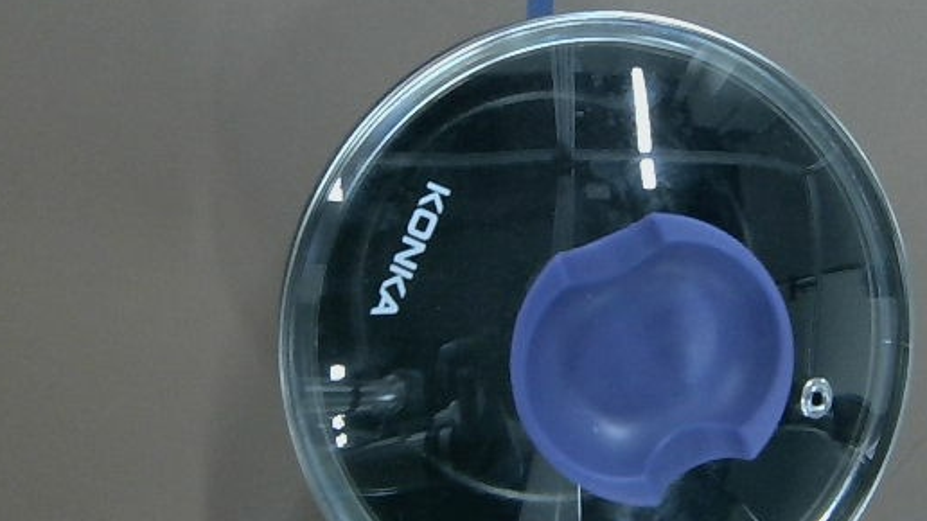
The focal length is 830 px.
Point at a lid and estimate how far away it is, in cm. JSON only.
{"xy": [597, 313], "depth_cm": 18.5}
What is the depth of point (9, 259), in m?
0.290
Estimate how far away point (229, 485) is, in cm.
29.5
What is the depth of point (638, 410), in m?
0.185
